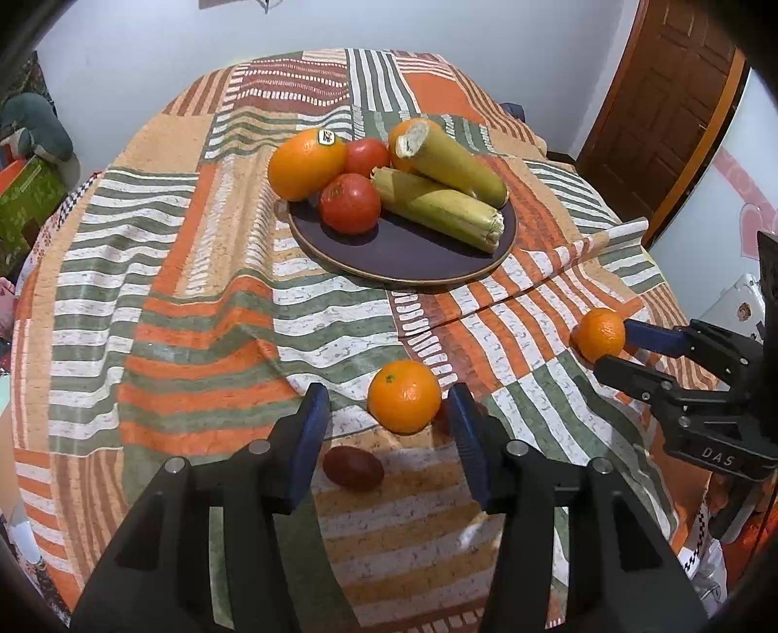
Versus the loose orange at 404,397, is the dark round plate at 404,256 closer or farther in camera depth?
farther

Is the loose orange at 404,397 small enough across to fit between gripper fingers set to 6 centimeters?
yes

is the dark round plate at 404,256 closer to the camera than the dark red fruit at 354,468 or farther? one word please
farther

